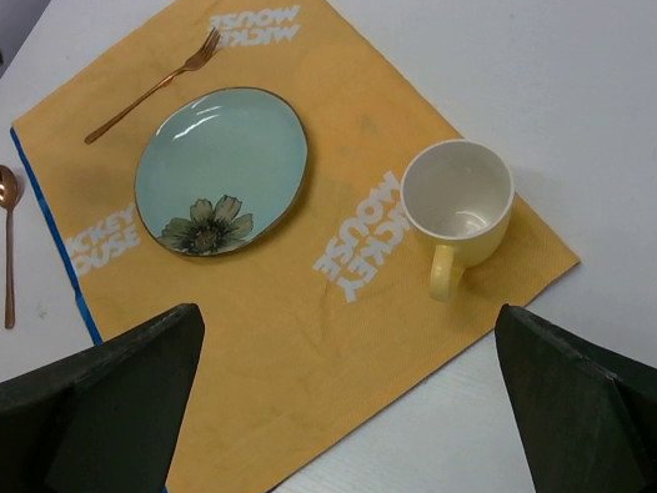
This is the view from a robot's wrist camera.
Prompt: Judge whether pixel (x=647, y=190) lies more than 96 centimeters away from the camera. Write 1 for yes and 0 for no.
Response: 0

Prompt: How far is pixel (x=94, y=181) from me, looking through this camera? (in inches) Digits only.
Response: 22.9

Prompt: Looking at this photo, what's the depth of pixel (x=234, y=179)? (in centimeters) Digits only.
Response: 52.0

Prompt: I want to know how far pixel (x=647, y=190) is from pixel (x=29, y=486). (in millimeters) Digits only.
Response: 464

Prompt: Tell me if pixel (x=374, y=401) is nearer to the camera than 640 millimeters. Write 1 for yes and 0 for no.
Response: 1

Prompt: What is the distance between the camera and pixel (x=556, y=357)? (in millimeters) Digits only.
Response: 101

